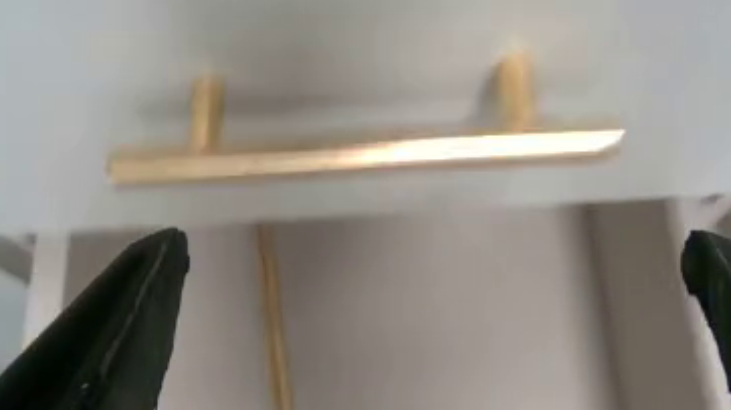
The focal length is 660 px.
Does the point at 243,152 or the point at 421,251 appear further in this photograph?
the point at 421,251

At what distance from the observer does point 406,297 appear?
0.480m

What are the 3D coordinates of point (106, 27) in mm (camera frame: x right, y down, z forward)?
(-73, -50, 193)

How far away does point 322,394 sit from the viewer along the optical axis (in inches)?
17.86

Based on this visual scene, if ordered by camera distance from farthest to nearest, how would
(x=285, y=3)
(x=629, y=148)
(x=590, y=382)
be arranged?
(x=590, y=382)
(x=629, y=148)
(x=285, y=3)

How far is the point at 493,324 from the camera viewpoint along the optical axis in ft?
1.534

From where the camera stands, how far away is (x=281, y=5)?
0.191m

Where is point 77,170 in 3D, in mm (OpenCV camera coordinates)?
(-112, -13, 264)

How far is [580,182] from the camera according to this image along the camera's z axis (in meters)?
0.312

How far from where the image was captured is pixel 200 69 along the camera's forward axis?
8.43 inches

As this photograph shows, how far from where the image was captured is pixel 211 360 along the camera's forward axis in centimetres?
46.4

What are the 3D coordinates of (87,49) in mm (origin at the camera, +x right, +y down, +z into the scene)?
(-81, -45, 201)

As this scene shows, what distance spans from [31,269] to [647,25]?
0.343m

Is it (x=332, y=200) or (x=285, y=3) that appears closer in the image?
(x=285, y=3)

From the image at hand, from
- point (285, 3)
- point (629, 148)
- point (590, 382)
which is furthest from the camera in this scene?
point (590, 382)

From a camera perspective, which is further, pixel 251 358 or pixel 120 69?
pixel 251 358

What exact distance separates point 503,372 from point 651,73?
0.270m

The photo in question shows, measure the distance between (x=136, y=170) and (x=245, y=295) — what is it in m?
0.285

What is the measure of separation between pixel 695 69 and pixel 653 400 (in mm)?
215

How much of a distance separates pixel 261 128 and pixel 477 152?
0.268 ft

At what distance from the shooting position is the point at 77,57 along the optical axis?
0.204m

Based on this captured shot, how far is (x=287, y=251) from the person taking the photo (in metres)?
0.500

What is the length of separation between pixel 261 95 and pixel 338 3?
5.0 centimetres
